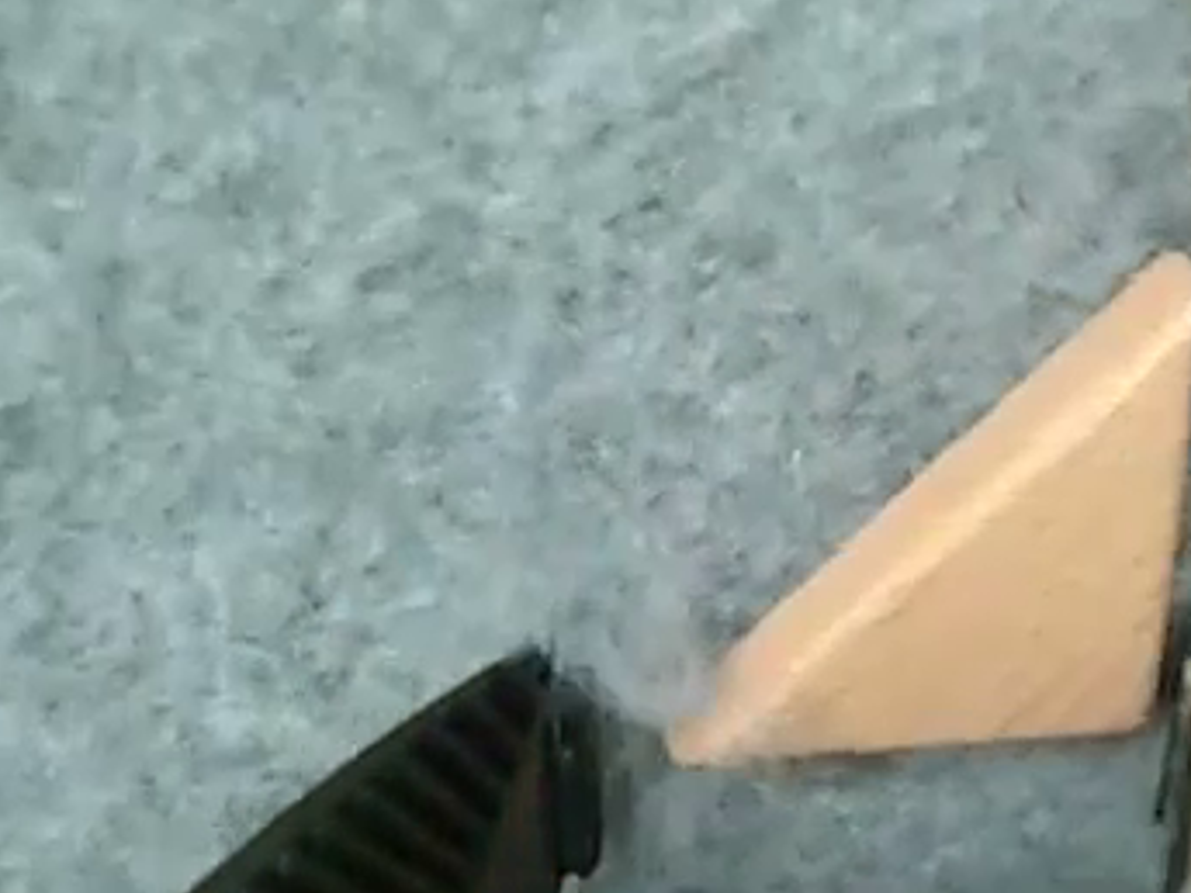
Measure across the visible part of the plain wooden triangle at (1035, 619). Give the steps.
Actual size ≈ 2.4 cm
Opposite edges: (911, 486), (1133, 724)
Size in pixels = √((1133 - 911)² + (724 - 486)²) = 325 px
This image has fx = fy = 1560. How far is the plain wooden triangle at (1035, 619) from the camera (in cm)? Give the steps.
Depth = focal length · actual size / size in pixels = 1560 · 2.4 / 325 = 11.5 cm
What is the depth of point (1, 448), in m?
0.11
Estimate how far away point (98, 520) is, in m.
0.11
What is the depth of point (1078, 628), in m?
0.11
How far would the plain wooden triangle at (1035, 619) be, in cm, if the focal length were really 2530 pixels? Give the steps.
Depth = focal length · actual size / size in pixels = 2530 · 2.4 / 325 = 18.7 cm
